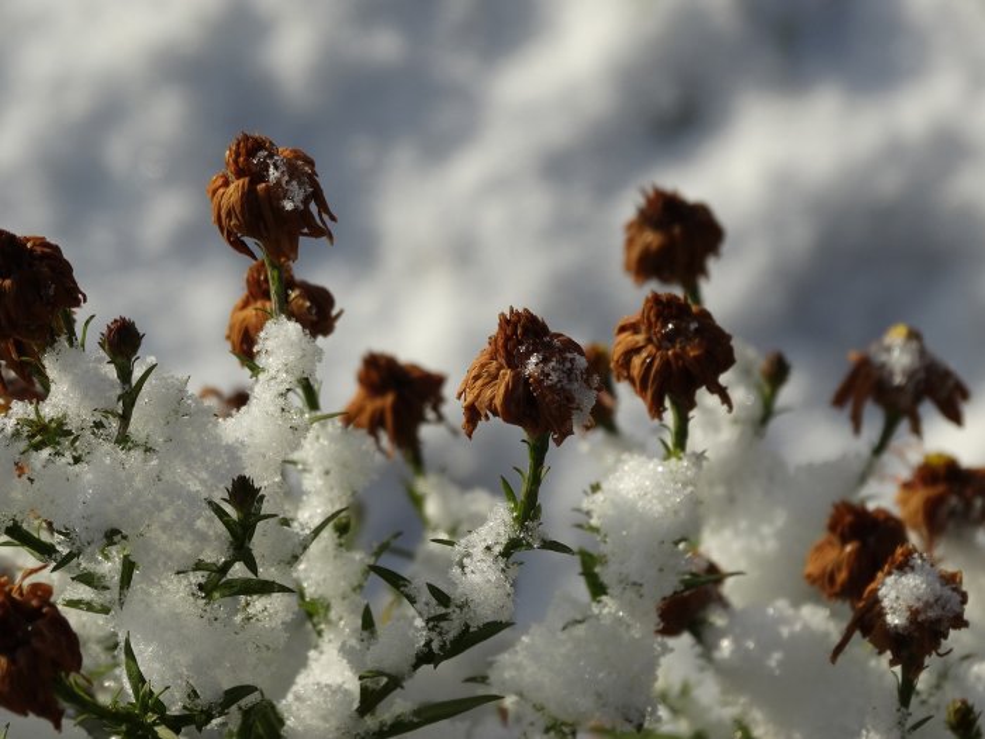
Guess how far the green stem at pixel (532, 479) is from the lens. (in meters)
0.291
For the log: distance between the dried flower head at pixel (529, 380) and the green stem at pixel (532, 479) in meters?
0.017
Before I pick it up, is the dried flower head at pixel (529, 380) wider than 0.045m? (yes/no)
No.
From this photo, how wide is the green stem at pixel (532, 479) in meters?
0.003
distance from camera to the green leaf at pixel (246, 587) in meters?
0.288
